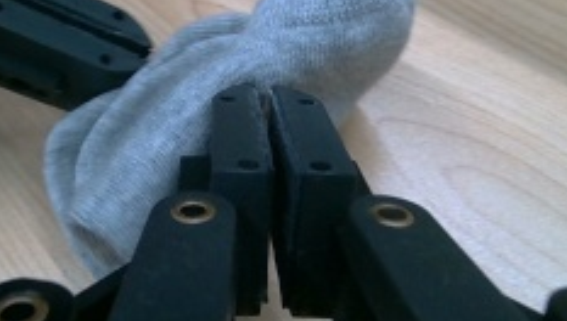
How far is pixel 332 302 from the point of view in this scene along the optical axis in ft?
0.26

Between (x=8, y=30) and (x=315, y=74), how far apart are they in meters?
0.07

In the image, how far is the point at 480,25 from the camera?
0.531ft

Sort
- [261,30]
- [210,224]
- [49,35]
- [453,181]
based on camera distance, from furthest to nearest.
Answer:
[453,181]
[49,35]
[261,30]
[210,224]

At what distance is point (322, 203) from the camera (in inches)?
2.91

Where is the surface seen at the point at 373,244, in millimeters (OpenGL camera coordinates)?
(10, -10, -66)

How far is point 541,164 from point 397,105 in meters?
0.04

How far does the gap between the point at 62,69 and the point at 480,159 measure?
106 millimetres

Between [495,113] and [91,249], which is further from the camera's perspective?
[495,113]

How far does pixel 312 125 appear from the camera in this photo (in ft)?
0.28

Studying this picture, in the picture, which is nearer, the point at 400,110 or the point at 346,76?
the point at 346,76

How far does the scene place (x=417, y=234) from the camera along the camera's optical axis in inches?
2.70

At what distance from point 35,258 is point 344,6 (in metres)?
0.10

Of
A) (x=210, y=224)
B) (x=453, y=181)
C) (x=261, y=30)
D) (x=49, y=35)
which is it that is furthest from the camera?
(x=453, y=181)

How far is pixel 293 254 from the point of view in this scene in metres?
0.08

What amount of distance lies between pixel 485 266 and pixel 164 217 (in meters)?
0.08

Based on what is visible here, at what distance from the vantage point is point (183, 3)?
175mm

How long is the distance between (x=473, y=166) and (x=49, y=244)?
4.25 inches

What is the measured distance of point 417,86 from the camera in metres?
0.15

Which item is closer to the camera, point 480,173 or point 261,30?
point 261,30

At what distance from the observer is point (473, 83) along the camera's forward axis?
15.1cm

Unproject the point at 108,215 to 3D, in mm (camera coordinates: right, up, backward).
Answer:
(-30, -10, -90)

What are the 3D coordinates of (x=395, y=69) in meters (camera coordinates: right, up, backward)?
(0.032, 0.026, -0.155)
